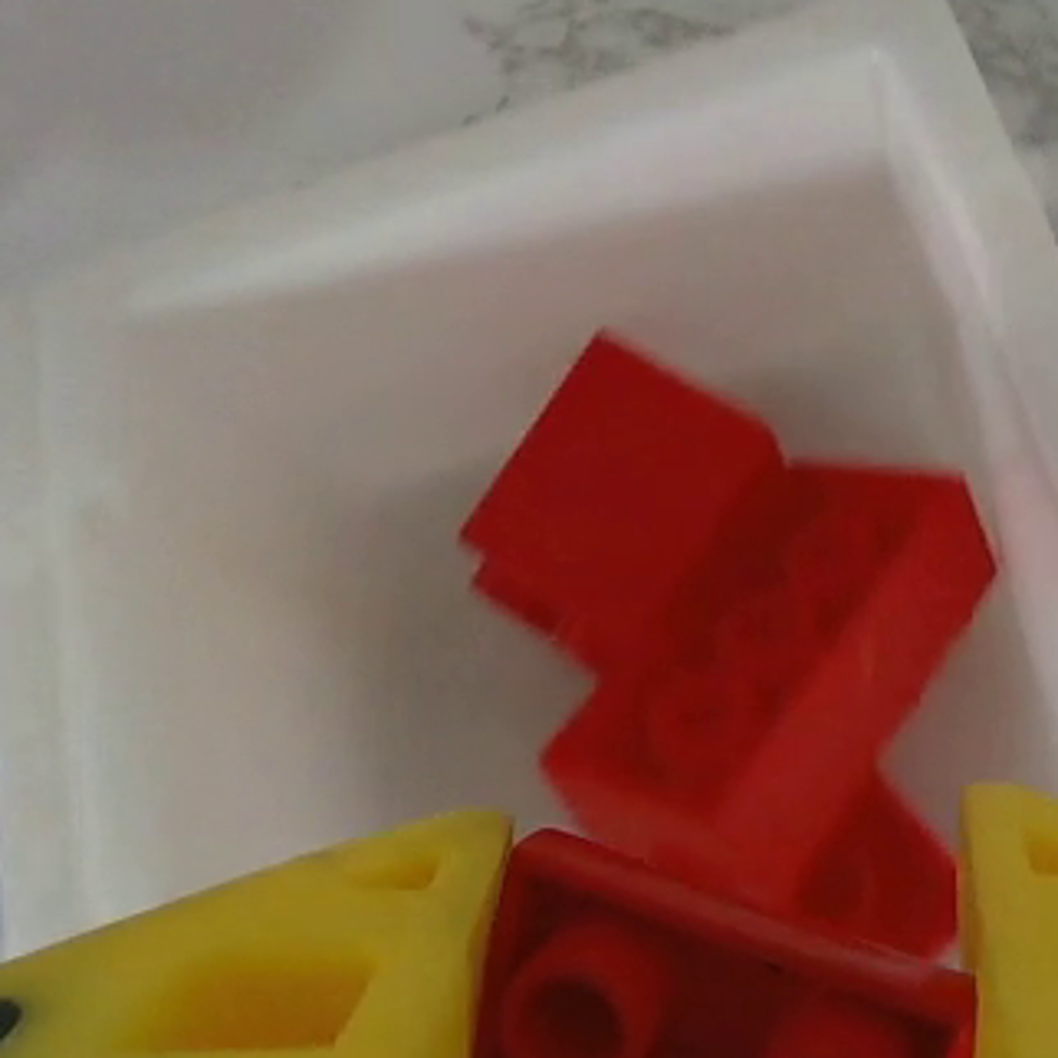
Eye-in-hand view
If this were one lens of a stereo pair, which would show the smaller disparity between left and right images: the small square red plastic brick at (x=589, y=530) or the red lego at (x=662, y=1020)? -> the small square red plastic brick
If this photo were flipped horizontally, which side would the red translucent plastic brick at (x=727, y=744) be on, left or right? -> left
Which side of the frame should the arm head for if it wants to touch the red translucent plastic brick at (x=727, y=744): left or right? -> right
